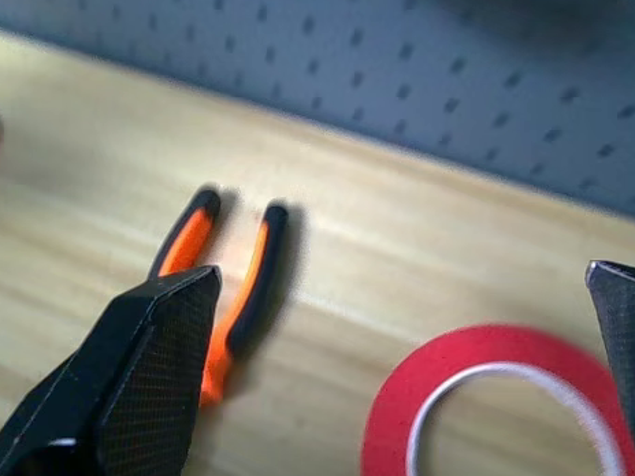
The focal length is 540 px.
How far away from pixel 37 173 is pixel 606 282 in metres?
0.300

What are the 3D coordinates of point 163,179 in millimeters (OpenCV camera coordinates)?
(-84, -31, 299)

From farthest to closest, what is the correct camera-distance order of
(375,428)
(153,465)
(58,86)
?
(58,86) > (375,428) > (153,465)

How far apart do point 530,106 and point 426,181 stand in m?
0.063

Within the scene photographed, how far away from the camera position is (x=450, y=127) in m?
0.296

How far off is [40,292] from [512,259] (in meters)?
0.230

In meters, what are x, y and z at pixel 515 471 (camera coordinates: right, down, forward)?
(0.079, 0.093, 0.208)

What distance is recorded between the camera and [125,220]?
286 millimetres

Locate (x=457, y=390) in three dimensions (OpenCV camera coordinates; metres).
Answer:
(0.060, 0.065, 0.225)

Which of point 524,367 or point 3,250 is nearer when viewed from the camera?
point 524,367

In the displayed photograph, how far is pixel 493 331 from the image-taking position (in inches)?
9.25

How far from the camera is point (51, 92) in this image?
34.1 cm

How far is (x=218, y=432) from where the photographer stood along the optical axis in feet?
0.729

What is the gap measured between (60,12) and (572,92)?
313 mm

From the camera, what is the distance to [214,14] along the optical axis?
30.2 centimetres

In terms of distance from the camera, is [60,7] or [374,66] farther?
[60,7]

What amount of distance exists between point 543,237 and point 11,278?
0.264 metres

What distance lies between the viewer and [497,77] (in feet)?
0.845

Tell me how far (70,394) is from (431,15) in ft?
0.759

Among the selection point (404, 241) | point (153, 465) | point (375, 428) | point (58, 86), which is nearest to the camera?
point (153, 465)

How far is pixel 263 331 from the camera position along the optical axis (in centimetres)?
24.6

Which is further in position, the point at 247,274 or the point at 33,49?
the point at 33,49

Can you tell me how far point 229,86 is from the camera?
0.344m
